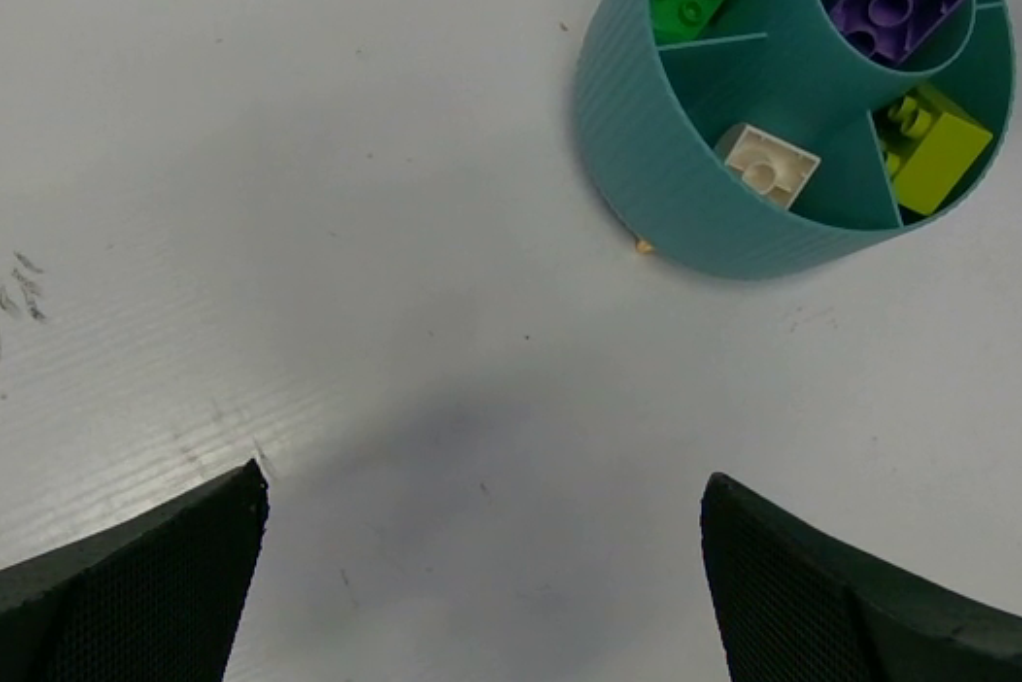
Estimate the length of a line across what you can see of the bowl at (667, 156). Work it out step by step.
Actual size ≈ 16.0 cm
Edge pixels: (574, 101), (1011, 101)
Apparent size = 1011 - 574 = 437 px
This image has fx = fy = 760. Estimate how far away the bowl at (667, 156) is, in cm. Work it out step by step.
Distance = focal length * actual size / apparent size = 760 * 16.0 / 437 = 27.8 cm
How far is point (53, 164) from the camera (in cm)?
27.7
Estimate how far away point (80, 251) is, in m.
0.277
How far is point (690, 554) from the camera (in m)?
0.326
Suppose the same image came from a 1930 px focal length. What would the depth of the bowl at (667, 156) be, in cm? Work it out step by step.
Distance = focal length * actual size / apparent size = 1930 * 16.0 / 437 = 70.7 cm
